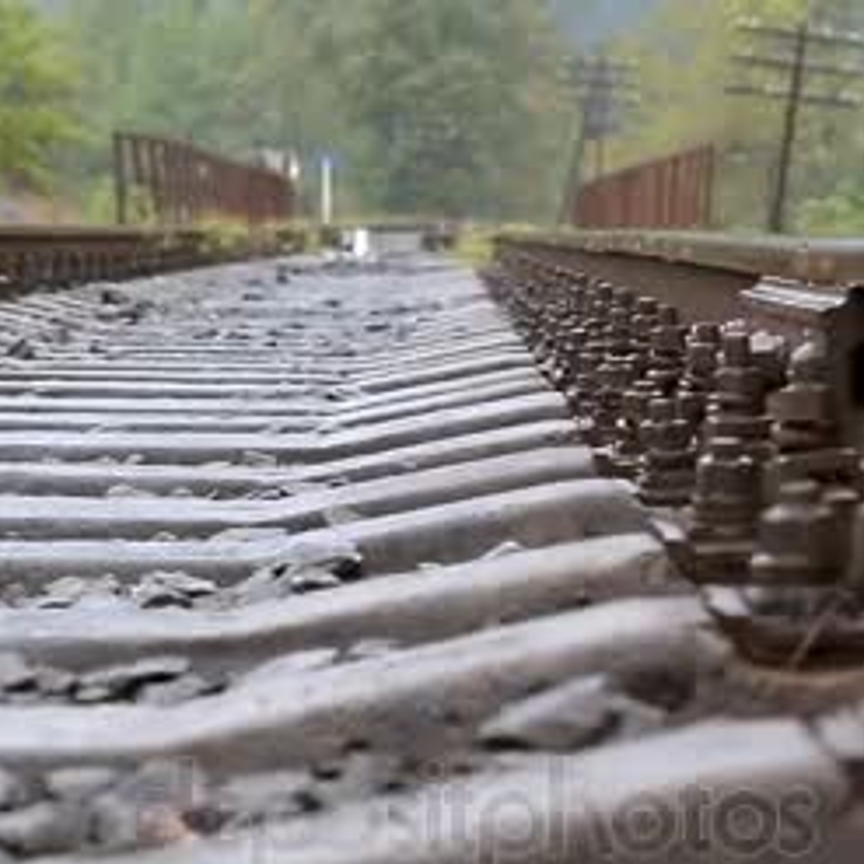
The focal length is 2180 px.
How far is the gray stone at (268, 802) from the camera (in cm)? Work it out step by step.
Edges: (210, 801), (314, 784)
Actual span: about 10.5 cm
Apparent span = sqrt((314 - 210)^2 + (801 - 784)^2) = 105 px
Depth = focal length * actual span / apparent span = 2180 * 10.5 / 105 = 218.0 cm
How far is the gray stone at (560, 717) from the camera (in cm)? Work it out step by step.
Edges: (476, 739), (626, 701)
Actual span: about 15.5 cm
Apparent span = sqrt((626 - 476)^2 + (739 - 701)^2) = 155 px
Depth = focal length * actual span / apparent span = 2180 * 15.5 / 155 = 218.0 cm
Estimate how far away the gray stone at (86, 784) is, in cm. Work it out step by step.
Edges: (44, 785), (121, 774)
Actual span: about 7.8 cm
Apparent span = sqrt((121 - 44)^2 + (785 - 774)^2) = 78 px
Depth = focal length * actual span / apparent span = 2180 * 7.8 / 78 = 218.0 cm
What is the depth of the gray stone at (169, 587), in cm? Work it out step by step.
Edges: (131, 590), (219, 590)
Actual span: about 13.5 cm
Apparent span = 219 - 131 = 88 px
Depth = focal length * actual span / apparent span = 2180 * 13.5 / 88 = 334.4 cm
